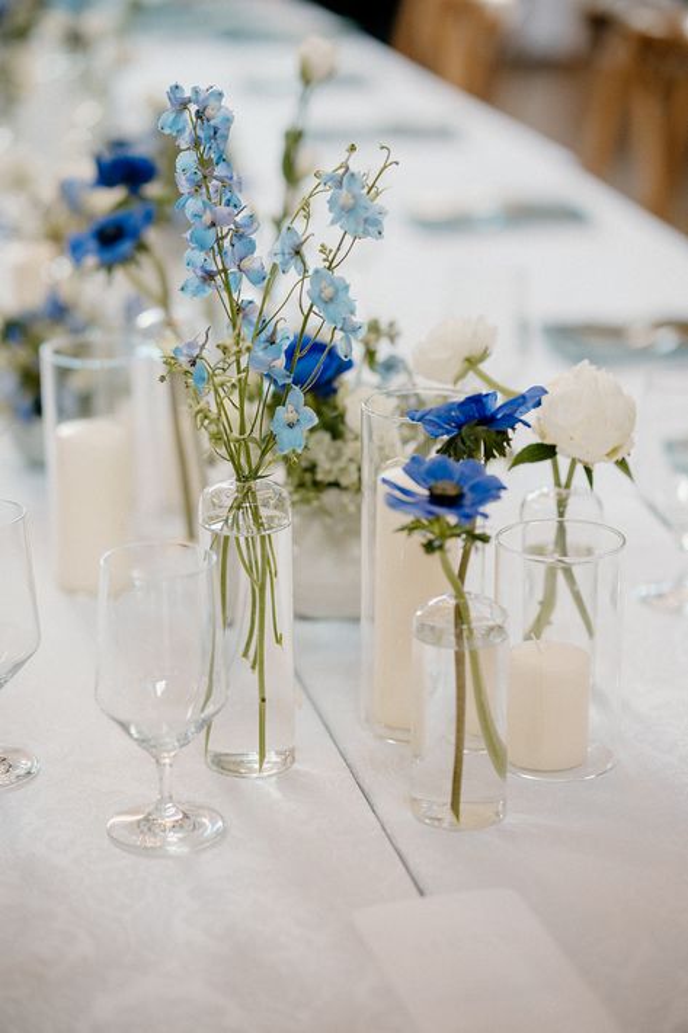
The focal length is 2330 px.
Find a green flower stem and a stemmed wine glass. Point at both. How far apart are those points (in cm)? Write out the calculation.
Green flower stem: pixel (477, 690), depth ≈ 128.1 cm
Stemmed wine glass: pixel (160, 677), depth ≈ 123.8 cm
Offset in the image plane ≈ 17.1 cm
Depth offset = 128.1 − 123.8 = 4.3 cm
Total distance = √(offset in the image plane² + depth offset²) = √(17.1² + 4.3²) = 17.6 cm
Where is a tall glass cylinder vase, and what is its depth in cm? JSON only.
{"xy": [390, 560], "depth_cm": 140.0}
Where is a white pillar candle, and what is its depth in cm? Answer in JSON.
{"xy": [396, 605], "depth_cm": 140.7}
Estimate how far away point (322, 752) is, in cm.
140.4
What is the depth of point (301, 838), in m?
1.309
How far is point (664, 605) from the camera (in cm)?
161.0
